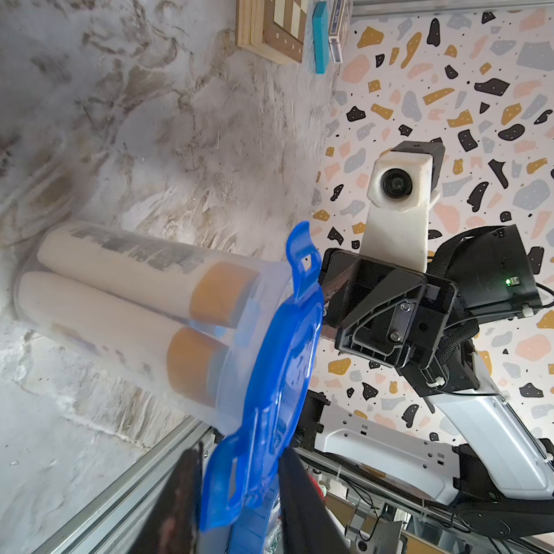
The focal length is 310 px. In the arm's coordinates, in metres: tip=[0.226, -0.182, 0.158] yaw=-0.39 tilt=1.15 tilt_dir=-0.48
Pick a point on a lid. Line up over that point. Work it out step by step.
Lid: pixel (243, 462)
Going straight down, the gripper lands at: (243, 464)
Gap right in the image ≈ 0.000 m
Gap up in the image ≈ 0.003 m
Image right, in the arm's axes = (cos(yaw), sin(yaw)) = (cos(-0.39), sin(-0.39)) = (0.925, -0.380)
Image up, in the arm's axes = (-sin(yaw), cos(yaw)) = (0.380, 0.925)
Move = gap right × image right + gap up × image up = 0.000 × (0.925, -0.380) + 0.003 × (0.380, 0.925) = (0.001, 0.003) m
New position = tip + move = (0.226, -0.182) + (0.001, 0.003) = (0.227, -0.179) m
Distance to move = √(0.001² + 0.003²) = 0.003 m
Lined up before moving (within 0.02 m)? 0.003 < 0.02, so yes
